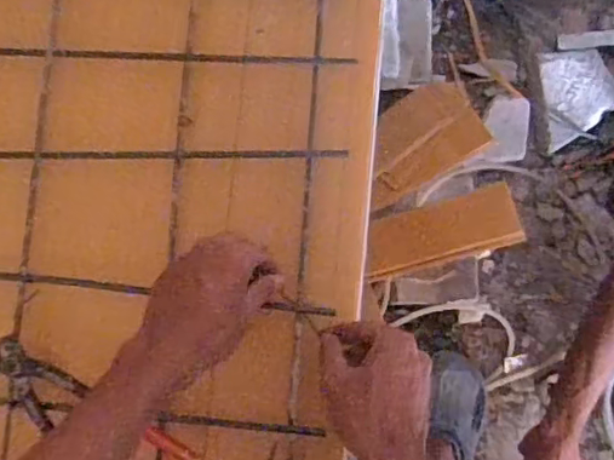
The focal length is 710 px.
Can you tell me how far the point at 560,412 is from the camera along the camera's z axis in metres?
0.995

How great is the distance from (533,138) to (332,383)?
0.951 m

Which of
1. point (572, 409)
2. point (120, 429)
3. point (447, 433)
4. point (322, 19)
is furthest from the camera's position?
point (447, 433)

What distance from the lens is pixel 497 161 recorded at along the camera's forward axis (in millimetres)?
1316

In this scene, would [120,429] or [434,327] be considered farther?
[434,327]

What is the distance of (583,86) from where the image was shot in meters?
1.303

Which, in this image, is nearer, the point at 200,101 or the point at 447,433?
the point at 200,101

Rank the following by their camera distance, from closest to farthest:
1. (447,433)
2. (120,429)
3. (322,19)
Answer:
(120,429)
(322,19)
(447,433)

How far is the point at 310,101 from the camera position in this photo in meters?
0.651

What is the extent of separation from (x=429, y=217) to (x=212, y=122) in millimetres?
679

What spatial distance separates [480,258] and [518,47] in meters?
0.434

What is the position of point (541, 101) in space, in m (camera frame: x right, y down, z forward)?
(0.451, -0.248, 1.323)

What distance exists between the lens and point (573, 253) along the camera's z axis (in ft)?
4.398

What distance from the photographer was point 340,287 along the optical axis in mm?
646

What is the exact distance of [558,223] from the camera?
1.338m

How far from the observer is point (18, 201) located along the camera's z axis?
69.9cm

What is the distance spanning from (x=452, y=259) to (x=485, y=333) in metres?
0.180

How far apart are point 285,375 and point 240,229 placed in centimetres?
14.0

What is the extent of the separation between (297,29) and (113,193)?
234 millimetres

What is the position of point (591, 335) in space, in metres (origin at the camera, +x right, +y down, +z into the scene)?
(0.386, 0.142, 0.954)

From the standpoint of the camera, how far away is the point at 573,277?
1.336 metres

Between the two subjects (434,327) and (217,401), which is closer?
(217,401)

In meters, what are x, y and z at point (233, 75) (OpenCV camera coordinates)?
(-0.069, -0.147, 0.670)
